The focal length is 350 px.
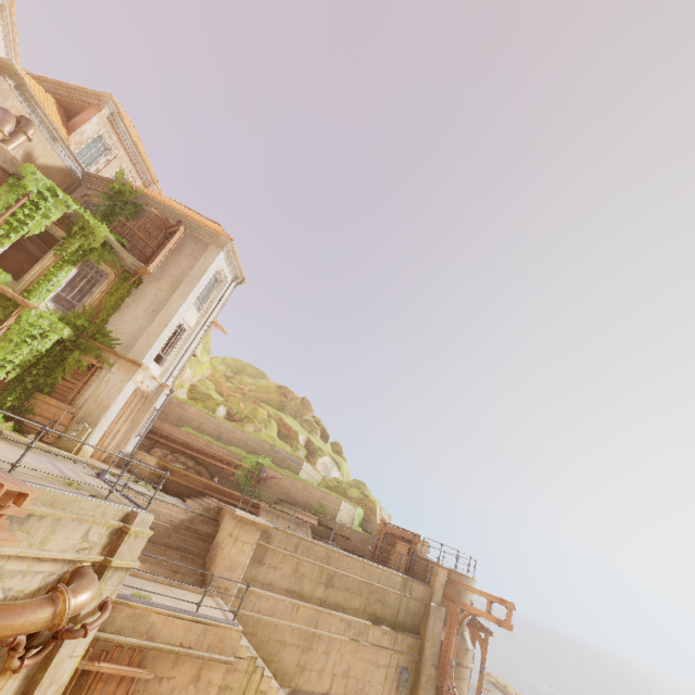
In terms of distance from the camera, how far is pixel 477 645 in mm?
69500

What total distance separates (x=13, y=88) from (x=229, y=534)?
2135 centimetres

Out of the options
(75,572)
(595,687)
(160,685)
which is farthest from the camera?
(595,687)

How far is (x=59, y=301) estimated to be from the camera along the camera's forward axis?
20.1 metres

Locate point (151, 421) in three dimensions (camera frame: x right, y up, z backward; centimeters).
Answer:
(-1029, -390, -1823)

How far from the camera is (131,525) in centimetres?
820

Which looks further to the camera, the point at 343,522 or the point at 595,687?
the point at 595,687

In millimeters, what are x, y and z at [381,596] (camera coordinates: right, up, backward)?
(1550, -11296, -15750)

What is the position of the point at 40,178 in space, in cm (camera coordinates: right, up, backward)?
(-1252, 689, -1418)

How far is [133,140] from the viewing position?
2138 centimetres

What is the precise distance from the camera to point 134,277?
1756 centimetres

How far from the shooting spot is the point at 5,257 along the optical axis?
2053 cm

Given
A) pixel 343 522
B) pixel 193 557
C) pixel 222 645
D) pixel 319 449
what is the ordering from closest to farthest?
pixel 222 645, pixel 193 557, pixel 343 522, pixel 319 449

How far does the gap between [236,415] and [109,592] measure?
19.5 m

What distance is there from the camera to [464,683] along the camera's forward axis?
16.9m

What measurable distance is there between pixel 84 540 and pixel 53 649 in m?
2.10

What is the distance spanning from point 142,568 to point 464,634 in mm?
16334

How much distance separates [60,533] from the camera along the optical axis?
6.93 m

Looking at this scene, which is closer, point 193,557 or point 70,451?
point 193,557

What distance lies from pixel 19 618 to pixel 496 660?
3223 inches

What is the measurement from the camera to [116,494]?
9.81m

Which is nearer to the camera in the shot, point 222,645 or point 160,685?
point 160,685

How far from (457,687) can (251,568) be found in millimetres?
12371
